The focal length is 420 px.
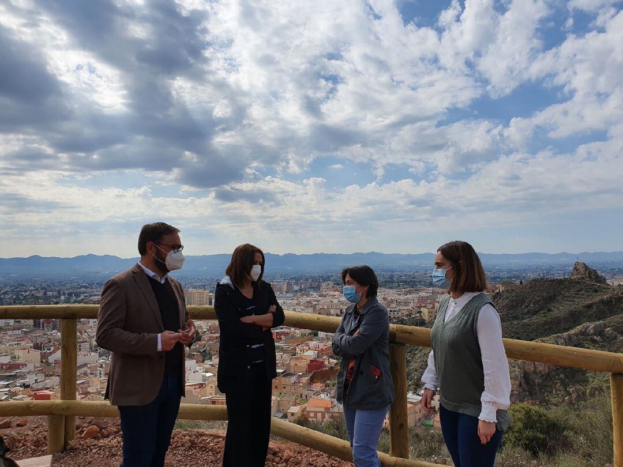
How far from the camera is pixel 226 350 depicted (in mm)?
2902

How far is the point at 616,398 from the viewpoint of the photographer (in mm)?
2486

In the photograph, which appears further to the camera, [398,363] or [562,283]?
[562,283]

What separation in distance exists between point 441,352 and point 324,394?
1.45 m

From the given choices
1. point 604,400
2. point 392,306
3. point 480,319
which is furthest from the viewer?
point 392,306

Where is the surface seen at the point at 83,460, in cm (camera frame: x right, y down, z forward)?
(-192, 192, 352)

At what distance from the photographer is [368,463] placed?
273cm

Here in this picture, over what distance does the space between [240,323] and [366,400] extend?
0.97 meters

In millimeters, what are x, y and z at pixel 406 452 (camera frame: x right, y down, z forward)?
(684, 1579, 3012)

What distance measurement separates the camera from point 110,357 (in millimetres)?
2814

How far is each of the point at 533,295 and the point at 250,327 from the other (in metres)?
19.2

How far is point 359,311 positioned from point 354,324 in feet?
0.34

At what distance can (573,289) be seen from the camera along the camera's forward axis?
65.2 feet

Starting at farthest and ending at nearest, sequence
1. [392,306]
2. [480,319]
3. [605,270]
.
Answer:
[605,270] > [392,306] > [480,319]

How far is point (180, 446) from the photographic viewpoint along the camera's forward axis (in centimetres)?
371

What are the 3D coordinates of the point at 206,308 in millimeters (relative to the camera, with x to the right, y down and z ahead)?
(-892, 641, 3557)

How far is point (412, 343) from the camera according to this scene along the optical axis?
2826mm

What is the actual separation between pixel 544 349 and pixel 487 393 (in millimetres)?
664

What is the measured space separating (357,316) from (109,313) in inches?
61.7

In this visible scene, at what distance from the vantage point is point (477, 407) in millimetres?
2205

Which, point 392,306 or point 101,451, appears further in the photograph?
point 392,306

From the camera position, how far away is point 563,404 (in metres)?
3.97

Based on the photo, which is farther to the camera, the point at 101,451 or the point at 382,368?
the point at 101,451
